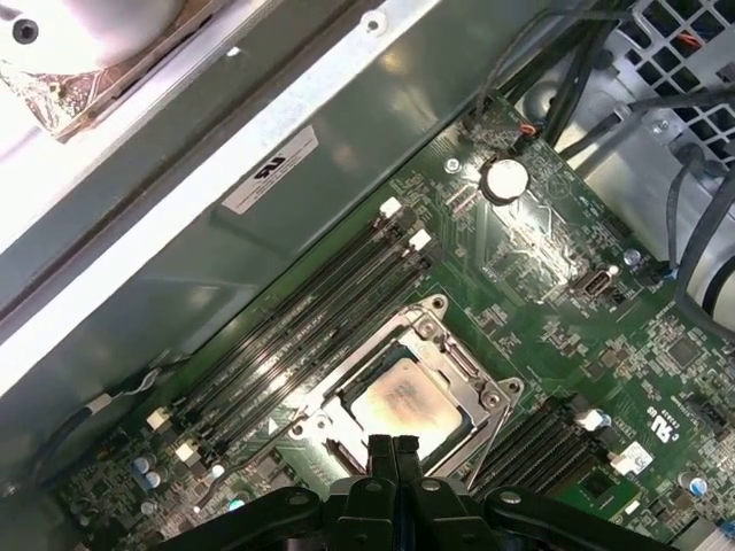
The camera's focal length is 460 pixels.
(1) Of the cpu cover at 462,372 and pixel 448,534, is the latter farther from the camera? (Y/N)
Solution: N
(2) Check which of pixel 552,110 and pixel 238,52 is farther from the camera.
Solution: pixel 552,110
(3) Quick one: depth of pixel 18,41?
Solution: 235 mm
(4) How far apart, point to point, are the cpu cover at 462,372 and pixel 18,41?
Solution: 283 mm
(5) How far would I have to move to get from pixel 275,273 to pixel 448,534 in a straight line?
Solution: 153 mm
